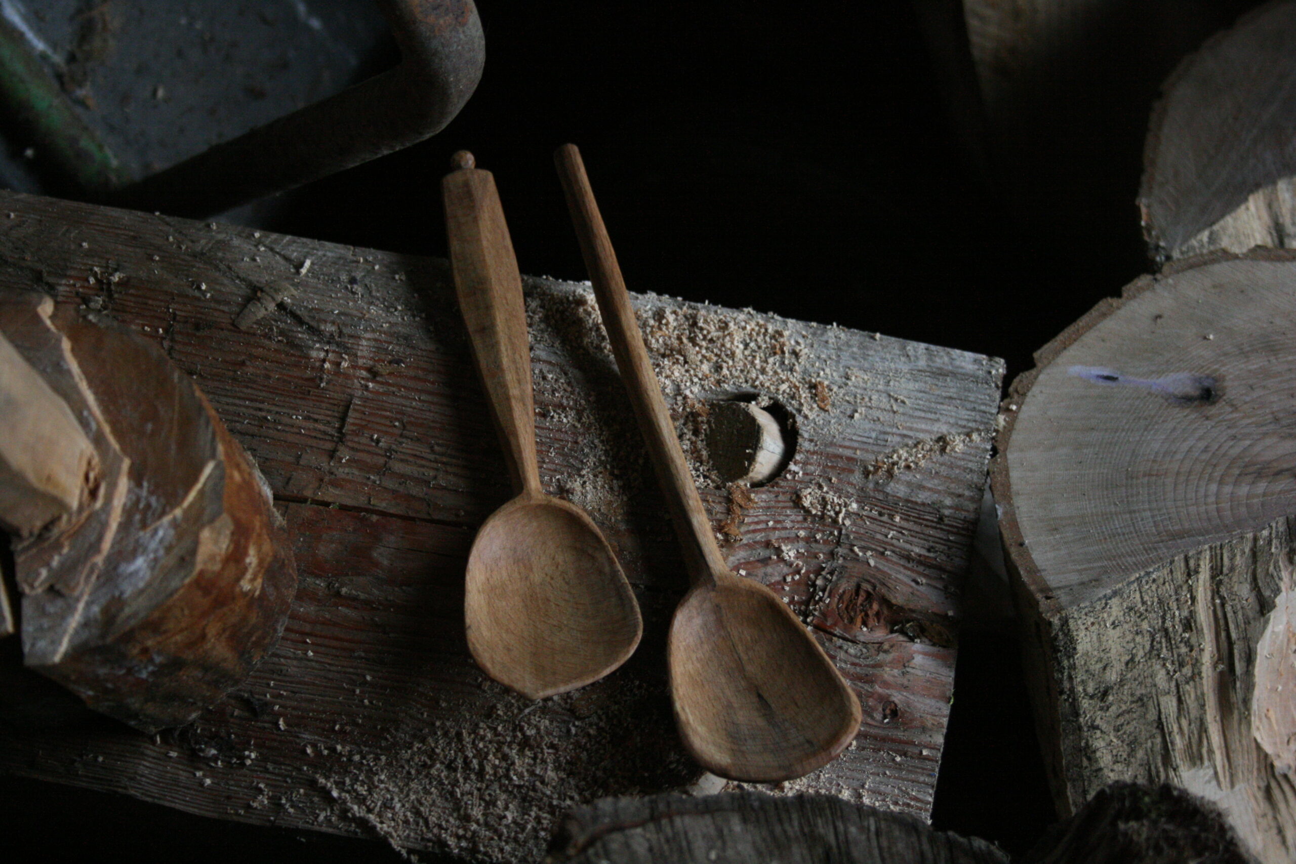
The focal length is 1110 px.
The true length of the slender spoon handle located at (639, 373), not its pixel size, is 167 mm.
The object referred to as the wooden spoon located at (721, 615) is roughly 222 mm long.
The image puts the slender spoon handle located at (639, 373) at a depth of 404 mm.
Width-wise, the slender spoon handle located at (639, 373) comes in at 10 mm.
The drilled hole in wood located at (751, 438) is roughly 35 mm across.
